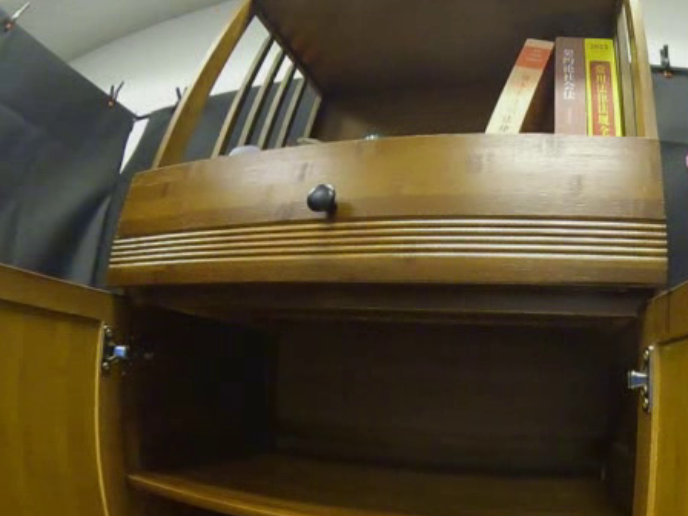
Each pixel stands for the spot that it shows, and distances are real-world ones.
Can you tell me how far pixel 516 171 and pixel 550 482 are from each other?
487mm

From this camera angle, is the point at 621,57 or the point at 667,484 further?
the point at 621,57

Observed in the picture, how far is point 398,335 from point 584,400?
1.090 ft

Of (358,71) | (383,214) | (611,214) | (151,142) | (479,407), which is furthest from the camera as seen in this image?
(151,142)

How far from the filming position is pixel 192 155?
1271 millimetres

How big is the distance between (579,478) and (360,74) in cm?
94.7

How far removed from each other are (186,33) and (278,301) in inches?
93.91

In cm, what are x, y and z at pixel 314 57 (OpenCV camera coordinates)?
(-9.7, -45.6, 93.9)

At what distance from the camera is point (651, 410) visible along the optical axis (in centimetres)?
29.9

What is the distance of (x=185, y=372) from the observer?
66.0cm

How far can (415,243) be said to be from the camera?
1.338 feet

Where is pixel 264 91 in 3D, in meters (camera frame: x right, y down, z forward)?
(-0.166, -0.334, 0.843)

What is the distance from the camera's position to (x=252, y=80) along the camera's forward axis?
0.798m

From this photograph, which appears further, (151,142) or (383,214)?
(151,142)

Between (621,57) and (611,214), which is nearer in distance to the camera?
(611,214)

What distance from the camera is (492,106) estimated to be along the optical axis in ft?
2.955

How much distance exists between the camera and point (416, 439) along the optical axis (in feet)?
2.469

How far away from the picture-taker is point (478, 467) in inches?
27.48

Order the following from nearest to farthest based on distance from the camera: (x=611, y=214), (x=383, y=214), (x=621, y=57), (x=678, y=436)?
(x=678, y=436)
(x=611, y=214)
(x=383, y=214)
(x=621, y=57)

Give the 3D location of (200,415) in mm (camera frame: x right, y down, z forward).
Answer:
(-228, 242, 679)

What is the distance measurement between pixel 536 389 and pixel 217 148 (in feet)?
2.155

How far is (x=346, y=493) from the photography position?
532 mm

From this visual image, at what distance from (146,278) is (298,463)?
0.415 meters
